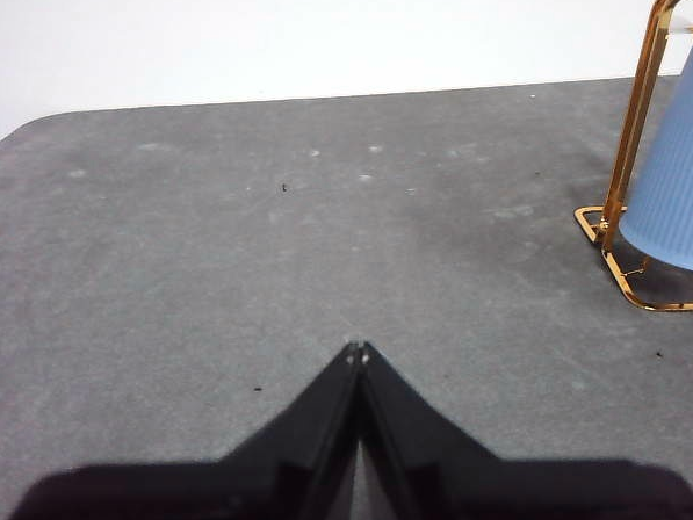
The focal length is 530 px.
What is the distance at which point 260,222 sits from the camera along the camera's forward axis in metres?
0.435

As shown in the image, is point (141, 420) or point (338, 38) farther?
point (338, 38)

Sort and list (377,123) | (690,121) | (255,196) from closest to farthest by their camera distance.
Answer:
(690,121), (255,196), (377,123)

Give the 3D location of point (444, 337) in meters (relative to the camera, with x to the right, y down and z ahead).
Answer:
(0.058, 0.046, 0.313)

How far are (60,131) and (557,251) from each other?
58.4cm

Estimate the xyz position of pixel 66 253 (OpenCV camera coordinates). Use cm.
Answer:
(-21.4, -0.5, 41.0)

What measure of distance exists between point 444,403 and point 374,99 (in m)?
0.503

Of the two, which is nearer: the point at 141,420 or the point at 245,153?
the point at 141,420

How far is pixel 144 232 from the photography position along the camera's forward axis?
0.430 m

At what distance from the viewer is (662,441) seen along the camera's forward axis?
0.246m

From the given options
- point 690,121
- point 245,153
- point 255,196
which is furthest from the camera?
point 245,153

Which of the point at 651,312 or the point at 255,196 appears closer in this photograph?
the point at 651,312

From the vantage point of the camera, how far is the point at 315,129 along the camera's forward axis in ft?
2.001

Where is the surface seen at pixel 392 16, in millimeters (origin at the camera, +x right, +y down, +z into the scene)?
(57, -300, 648)

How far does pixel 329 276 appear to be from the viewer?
368mm

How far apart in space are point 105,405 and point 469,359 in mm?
199

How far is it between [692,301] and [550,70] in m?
0.464

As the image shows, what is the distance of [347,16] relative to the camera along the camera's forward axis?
2.115 feet

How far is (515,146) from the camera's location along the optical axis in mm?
537

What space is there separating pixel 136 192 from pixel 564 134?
0.437 metres

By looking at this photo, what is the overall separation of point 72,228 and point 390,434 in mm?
430

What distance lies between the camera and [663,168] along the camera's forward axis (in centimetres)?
28.2

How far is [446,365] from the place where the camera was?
0.294 meters
